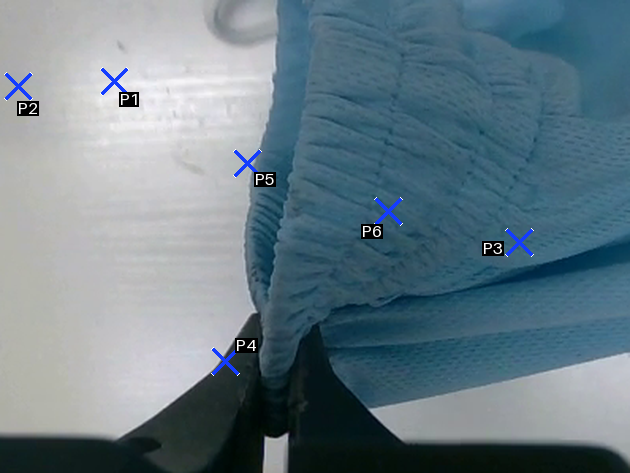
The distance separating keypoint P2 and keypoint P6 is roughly 19.2 cm.
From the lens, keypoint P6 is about 15.6 cm away.
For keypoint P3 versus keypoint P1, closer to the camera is keypoint P3.
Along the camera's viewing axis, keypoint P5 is 27.3 cm out.
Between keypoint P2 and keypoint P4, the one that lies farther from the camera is keypoint P2.
